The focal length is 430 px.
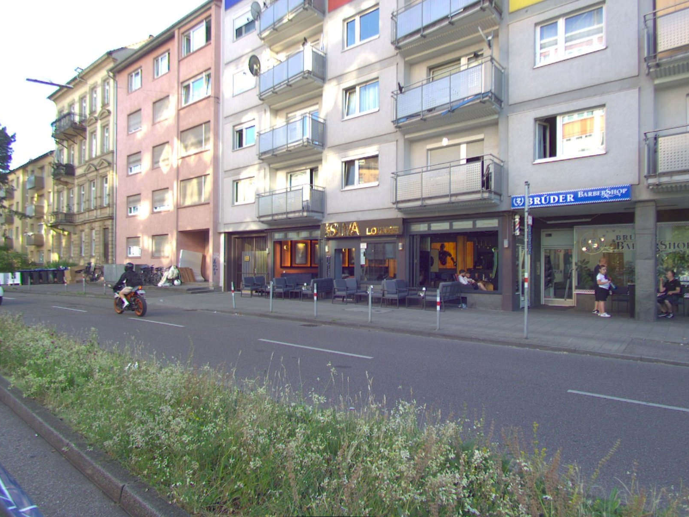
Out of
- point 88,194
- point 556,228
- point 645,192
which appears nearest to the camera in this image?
point 645,192

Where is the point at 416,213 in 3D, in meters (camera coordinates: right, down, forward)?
(2.58, -1.57, 15.43)

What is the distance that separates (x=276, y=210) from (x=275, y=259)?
285 centimetres

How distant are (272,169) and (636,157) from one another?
1462cm

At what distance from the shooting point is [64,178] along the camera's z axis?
36.1m

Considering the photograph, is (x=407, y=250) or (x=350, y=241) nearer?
(x=407, y=250)

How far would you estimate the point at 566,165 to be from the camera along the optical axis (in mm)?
12375

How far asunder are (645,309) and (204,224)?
65.5 feet

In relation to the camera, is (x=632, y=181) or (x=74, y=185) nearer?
(x=632, y=181)

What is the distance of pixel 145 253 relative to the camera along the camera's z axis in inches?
1124

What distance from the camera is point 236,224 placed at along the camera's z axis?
2206cm

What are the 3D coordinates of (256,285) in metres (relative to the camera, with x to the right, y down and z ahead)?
(-4.16, 1.26, 20.29)

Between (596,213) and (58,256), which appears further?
(58,256)

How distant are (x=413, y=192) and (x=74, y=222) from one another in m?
33.6

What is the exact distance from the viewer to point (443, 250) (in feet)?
71.6

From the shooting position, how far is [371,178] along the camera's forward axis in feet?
67.7

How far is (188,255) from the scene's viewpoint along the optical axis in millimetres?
25634

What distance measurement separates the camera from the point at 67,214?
118 ft

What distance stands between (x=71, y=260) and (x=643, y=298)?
40551mm

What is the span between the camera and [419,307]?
14913 mm

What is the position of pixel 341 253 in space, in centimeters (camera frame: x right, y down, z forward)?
(-13, -19, 1860)

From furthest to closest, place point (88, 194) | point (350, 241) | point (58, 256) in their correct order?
1. point (58, 256)
2. point (88, 194)
3. point (350, 241)

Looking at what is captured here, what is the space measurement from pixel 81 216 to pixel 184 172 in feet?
54.8
